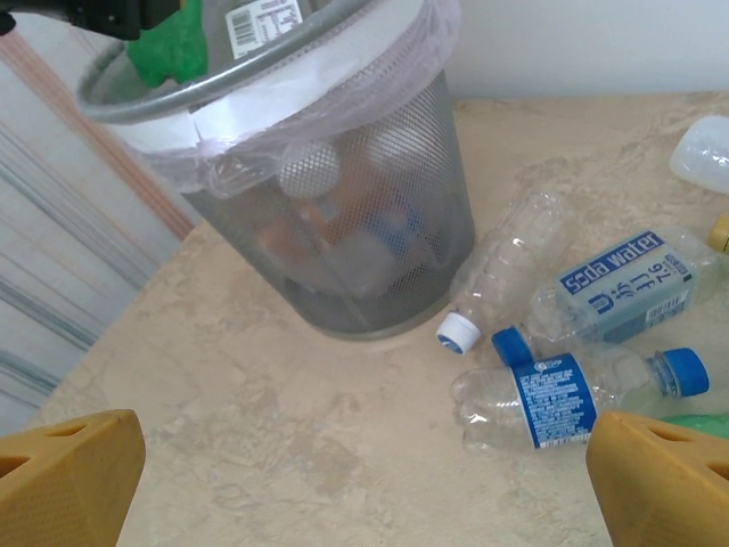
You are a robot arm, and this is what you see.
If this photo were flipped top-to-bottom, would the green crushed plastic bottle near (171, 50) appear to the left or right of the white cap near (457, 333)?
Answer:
Left.
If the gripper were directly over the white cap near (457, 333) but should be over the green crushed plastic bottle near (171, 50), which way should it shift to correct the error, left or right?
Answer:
Left.
